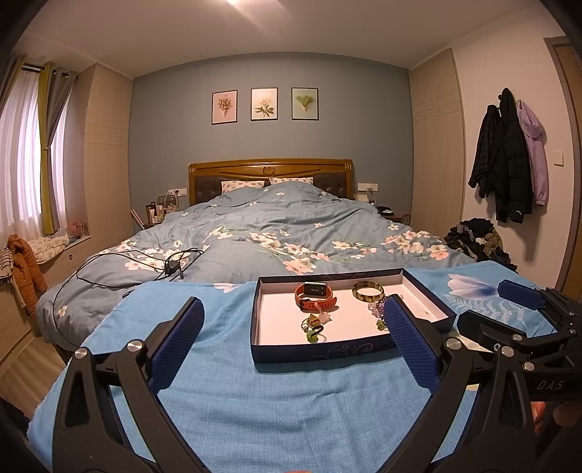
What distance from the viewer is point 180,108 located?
2083 mm

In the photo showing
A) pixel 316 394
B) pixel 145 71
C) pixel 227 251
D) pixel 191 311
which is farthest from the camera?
pixel 145 71

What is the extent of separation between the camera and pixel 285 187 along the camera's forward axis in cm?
205.4

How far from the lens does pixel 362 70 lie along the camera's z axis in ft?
6.856

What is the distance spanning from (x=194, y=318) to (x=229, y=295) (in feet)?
0.986

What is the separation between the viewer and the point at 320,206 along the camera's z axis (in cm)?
161.4

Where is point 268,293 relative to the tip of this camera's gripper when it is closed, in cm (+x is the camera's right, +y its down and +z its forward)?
(-4.5, 7.6, 27.5)

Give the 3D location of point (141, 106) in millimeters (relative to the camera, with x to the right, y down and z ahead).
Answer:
(-1917, -1618, 1999)

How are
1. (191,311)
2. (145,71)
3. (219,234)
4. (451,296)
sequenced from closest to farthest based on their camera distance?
(191,311), (451,296), (219,234), (145,71)

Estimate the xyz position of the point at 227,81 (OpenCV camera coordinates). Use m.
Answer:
(-0.750, -1.743, 2.045)

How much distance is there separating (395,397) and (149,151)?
2.986m

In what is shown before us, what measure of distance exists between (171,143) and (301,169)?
5.125 feet

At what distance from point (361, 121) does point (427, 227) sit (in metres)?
1.452

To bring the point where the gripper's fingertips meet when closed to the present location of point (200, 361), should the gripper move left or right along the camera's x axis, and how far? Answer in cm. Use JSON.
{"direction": "left", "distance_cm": 11.5}

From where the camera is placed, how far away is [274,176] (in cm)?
227.9

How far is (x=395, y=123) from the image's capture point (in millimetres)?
2294

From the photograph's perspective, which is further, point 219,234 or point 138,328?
point 219,234

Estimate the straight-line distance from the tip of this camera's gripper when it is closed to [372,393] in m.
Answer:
0.173

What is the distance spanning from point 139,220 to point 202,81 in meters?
1.859

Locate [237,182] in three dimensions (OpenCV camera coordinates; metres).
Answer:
(-0.569, -0.533, 2.194)

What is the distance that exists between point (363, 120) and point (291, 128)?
849 millimetres

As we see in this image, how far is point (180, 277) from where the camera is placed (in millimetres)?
592

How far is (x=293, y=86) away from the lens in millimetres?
2122

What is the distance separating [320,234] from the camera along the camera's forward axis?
1.144 metres

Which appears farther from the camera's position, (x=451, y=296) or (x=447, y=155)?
(x=447, y=155)

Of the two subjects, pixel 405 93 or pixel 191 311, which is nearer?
pixel 191 311

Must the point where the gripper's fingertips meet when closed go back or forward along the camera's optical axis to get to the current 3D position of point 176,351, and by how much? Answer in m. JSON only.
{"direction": "back", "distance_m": 0.057}
